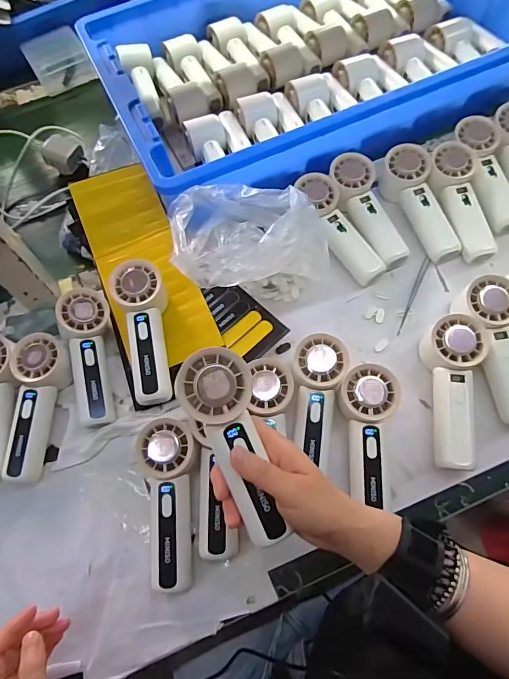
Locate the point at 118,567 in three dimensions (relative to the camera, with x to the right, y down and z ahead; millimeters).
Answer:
(-141, 235, 423)

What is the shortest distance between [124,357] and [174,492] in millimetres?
163

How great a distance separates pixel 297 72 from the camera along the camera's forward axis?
2.301 ft

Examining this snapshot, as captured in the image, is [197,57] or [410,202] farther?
[197,57]

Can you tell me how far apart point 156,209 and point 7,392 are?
0.294 meters

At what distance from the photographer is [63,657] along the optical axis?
0.394 metres

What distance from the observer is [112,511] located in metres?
0.442

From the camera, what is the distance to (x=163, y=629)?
40.1cm

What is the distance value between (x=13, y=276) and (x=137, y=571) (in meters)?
0.353

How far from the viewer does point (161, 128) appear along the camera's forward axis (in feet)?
2.195

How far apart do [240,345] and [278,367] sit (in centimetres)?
5.7

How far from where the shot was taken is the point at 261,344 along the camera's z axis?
0.471 metres

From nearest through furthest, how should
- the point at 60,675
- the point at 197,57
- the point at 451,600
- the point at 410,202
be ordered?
the point at 451,600 → the point at 60,675 → the point at 410,202 → the point at 197,57

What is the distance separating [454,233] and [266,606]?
0.474 m

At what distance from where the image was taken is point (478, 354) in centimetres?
43.6

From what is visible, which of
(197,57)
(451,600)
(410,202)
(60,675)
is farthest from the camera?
(197,57)

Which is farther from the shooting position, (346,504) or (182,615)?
(182,615)

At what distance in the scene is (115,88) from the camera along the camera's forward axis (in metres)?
0.607

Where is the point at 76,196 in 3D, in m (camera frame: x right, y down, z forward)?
(-0.244, -0.194, 0.564)

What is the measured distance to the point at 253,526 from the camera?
0.322 meters

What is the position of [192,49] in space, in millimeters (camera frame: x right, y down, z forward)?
(-109, -502, 722)

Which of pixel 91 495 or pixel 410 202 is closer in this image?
pixel 91 495

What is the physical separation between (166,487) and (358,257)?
1.135 feet
